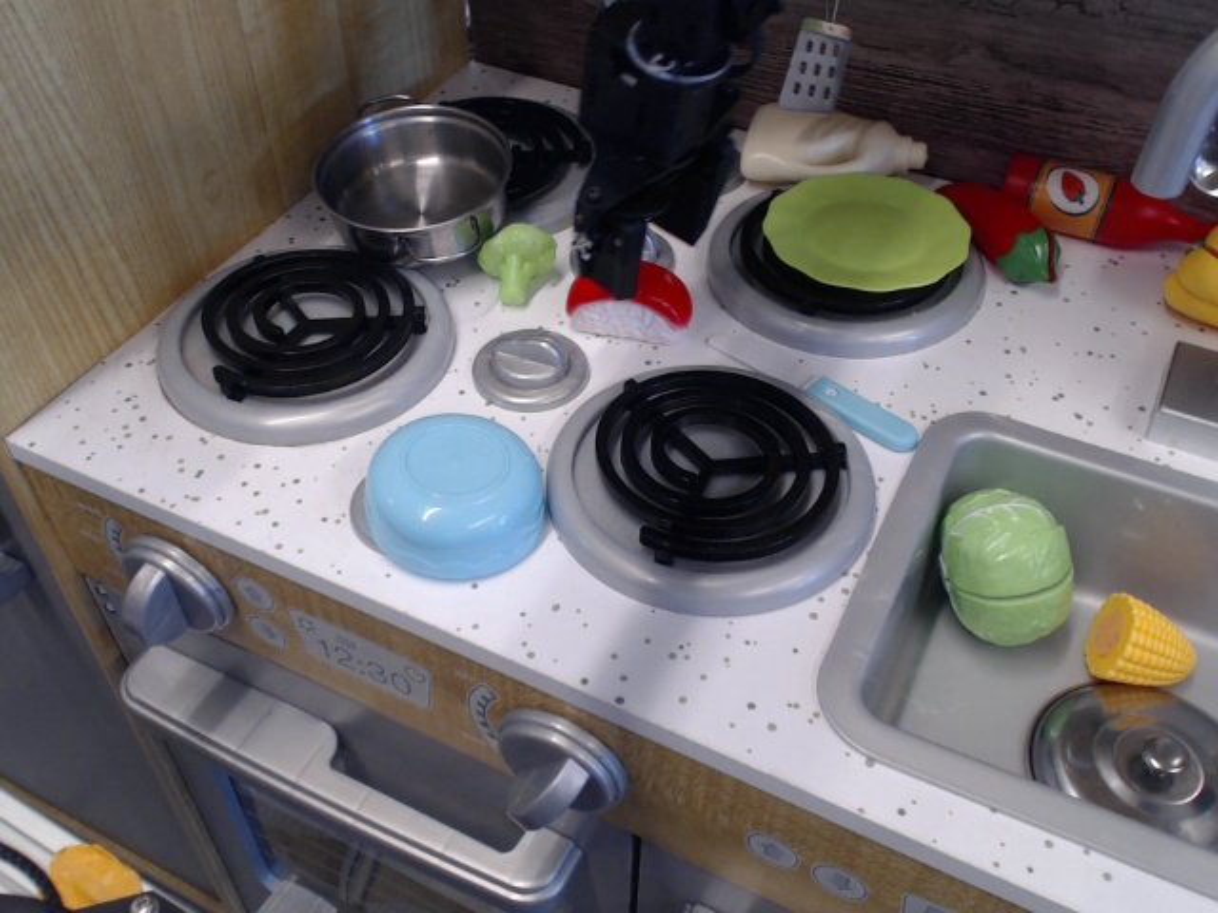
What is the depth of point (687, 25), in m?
0.416
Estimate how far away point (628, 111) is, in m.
0.456
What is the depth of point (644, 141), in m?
0.461
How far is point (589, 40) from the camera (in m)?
0.446
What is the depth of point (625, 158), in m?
0.466
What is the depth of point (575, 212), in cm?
47.6
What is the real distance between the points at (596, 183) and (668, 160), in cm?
3.1
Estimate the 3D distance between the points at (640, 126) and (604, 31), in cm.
3.8
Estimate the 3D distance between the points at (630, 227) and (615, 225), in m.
0.006
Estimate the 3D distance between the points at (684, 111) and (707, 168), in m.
0.057
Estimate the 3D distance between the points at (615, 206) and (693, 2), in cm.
8.7
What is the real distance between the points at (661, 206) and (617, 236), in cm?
7.7
